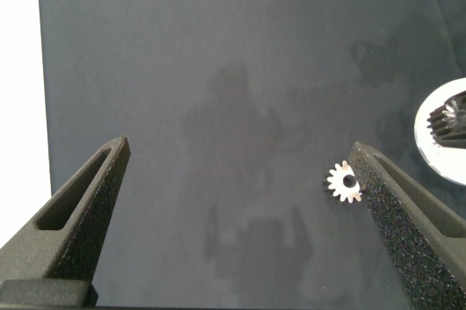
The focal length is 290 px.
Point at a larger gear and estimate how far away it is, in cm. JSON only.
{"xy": [344, 184], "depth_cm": 36.2}
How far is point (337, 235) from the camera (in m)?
0.35
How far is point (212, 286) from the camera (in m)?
0.37
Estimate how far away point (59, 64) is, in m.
0.46
